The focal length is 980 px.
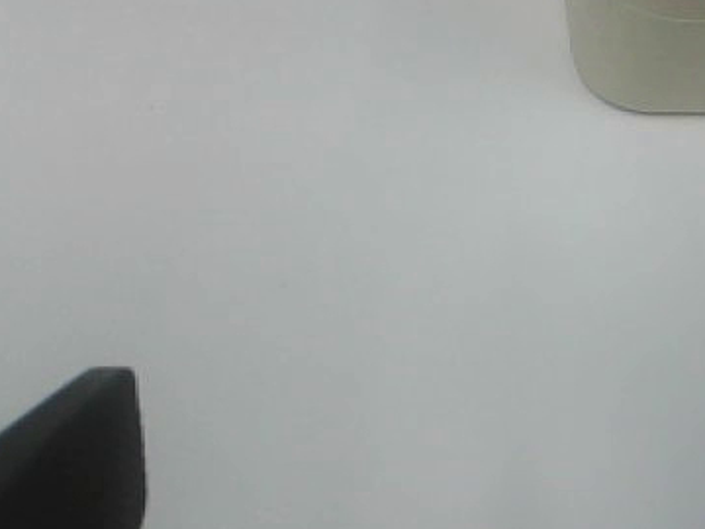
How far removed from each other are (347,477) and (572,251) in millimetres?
123

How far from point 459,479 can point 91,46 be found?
25.0 centimetres

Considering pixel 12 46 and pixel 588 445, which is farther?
pixel 12 46

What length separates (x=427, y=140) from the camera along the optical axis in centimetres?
41.1

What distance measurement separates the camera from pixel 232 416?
356 millimetres

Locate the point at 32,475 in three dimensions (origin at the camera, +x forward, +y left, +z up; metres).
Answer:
(0.096, 0.029, -0.019)

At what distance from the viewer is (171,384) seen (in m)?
0.363

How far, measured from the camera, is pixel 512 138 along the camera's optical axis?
1.345 feet

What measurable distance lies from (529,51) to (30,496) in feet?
1.226

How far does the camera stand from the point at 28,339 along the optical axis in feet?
1.227

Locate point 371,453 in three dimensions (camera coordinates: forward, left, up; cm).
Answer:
(34.7, -0.7, -6.5)

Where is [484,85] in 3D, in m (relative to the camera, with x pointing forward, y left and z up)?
(0.425, -0.058, 0.079)

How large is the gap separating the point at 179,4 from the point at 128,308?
155 millimetres

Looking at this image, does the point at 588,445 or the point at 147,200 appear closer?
the point at 588,445

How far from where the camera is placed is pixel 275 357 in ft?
1.202

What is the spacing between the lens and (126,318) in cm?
37.6

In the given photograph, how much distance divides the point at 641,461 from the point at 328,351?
0.118 m

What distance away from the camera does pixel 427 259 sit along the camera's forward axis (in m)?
0.383

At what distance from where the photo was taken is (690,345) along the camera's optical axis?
360mm

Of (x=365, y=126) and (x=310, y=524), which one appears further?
(x=365, y=126)

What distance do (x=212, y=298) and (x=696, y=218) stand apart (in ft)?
0.636
